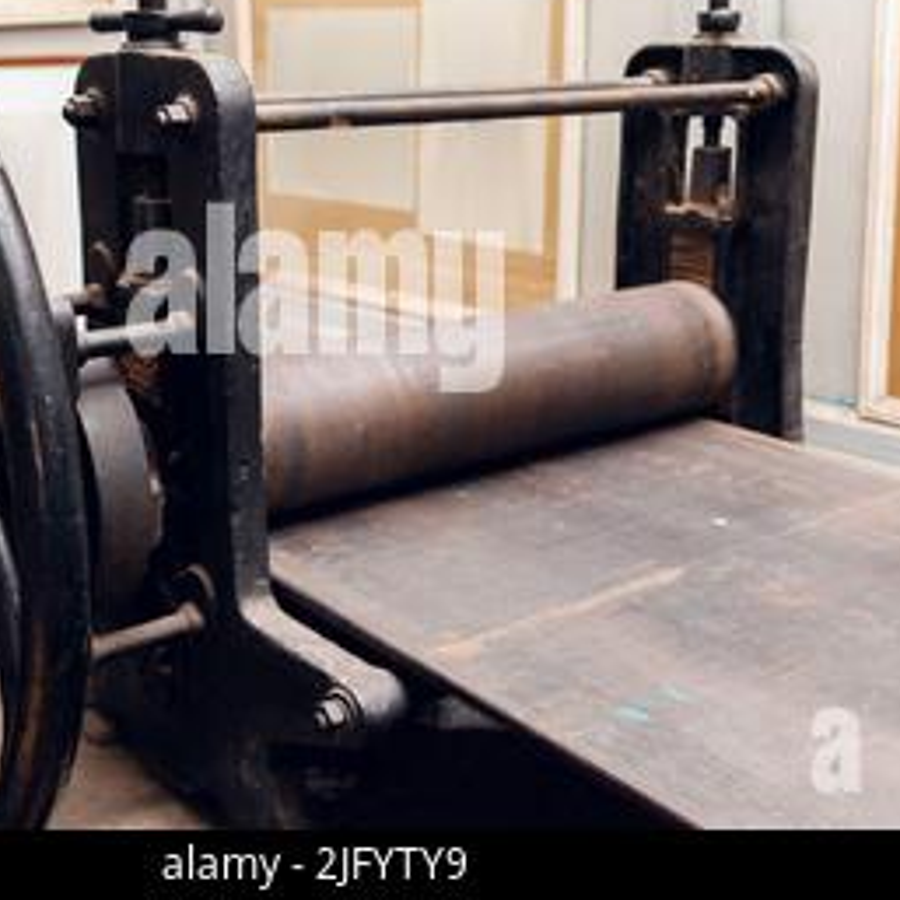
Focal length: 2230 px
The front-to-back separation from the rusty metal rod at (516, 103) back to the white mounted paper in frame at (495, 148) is 1.04 m.
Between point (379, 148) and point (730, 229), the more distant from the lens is point (379, 148).
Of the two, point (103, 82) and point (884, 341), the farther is point (884, 341).
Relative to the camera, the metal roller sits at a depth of 2.54 m.
